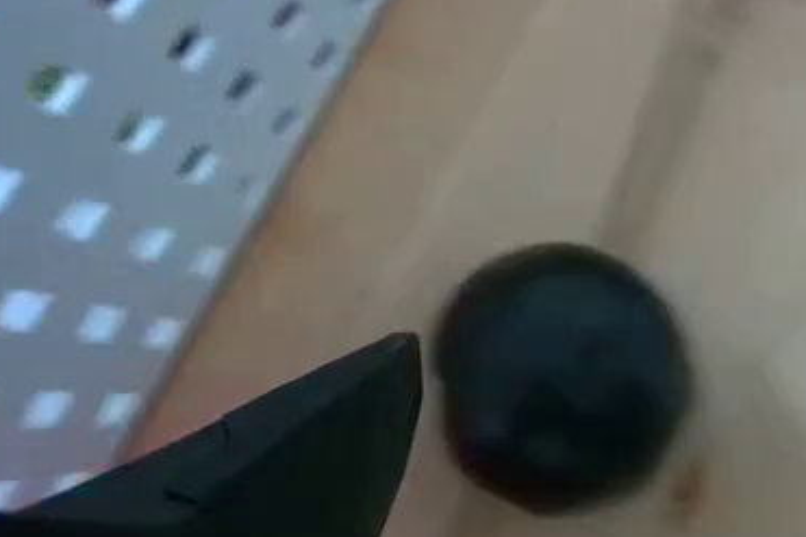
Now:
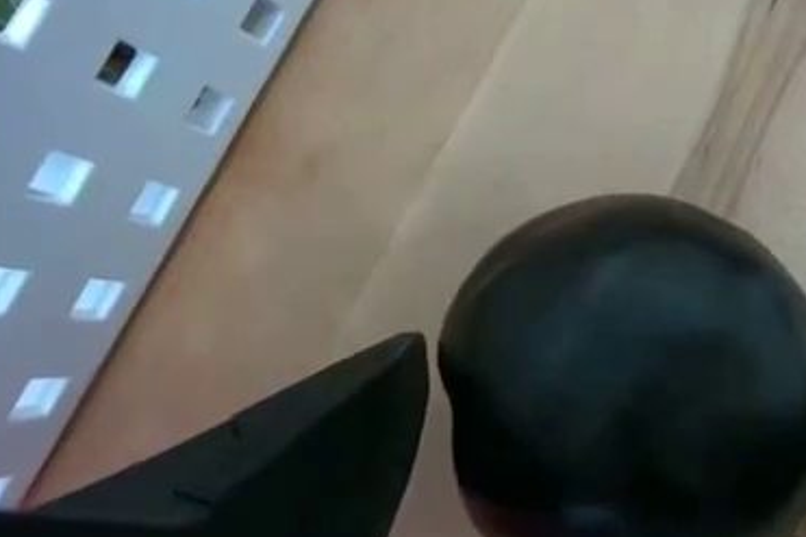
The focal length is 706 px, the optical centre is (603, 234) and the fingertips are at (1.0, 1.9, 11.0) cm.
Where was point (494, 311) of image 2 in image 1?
[455, 330]
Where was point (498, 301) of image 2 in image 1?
[457, 322]
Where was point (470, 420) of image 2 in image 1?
[452, 396]
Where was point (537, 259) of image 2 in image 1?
[484, 293]
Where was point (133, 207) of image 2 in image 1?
[190, 266]
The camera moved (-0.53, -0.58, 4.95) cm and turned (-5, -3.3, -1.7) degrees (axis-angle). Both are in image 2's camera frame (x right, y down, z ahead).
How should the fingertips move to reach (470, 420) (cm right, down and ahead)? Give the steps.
Same point in image 1: (452, 396)
Lens distortion: small
Without the rotation = (452, 396) rotated by (5, 3.3, 1.7) degrees = (492, 327)
Shift in y = 327 - 420 = -93 px
Pixels from centre = 327 - 234 = 93 px
Depth = (focal length * move down - pixels from centre * move ahead) / shift = (706 * (-0.58) - 93 * 4.95) / (-93) = (-409.48 - 460.35) / (-93) = -869.83 / (-93) = 9.4 cm
Right of the camera = (x - centre x) * depth / focal length = (470 - 603) * 9.4 / 706 = -1.8 cm
Down from the camera = (y - centre y) * depth / focal length = (420 - 234) * 9.4 / 706 = 2.5 cm
Offset = (right, down, depth) - fingertips = (-1.8, 2.5, 9.4) - (1.0, 1.9, 11.0) = (-2.8, 0.6, -1.6) cm
Would closing now pinch that exact spot? maybe
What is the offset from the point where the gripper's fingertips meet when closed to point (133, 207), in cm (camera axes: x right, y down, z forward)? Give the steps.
Same point in image 1: (190, 266)
Lens distortion: small
Without the rotation = (190, 266) rotated by (5, 3.3, 1.7) degrees = (243, 193)
Shift in x = 243 - 133 = 110 px
Pixels from centre = 243 - 603 = -360 px
Depth = (focal length * move right - pixels from centre * move ahead) / shift = (706 * (-0.53) - (-360) * 4.95) / 110 = (-374.18 - (-1782)) / 110 = 1407.82 / 110 = 12.8 cm
Right of the camera = (x - centre x) * depth / focal length = (133 - 603) * 12.8 / 706 = -8.5 cm
Down from the camera = (y - centre y) * depth / focal length = (207 - 234) * 12.8 / 706 = -0.5 cm
Offset = (right, down, depth) - fingertips = (-8.5, -0.5, 12.8) - (1.0, 1.9, 11.0) = (-9.5, -2.4, 1.8) cm
Would closing now pinch that exact spot? no
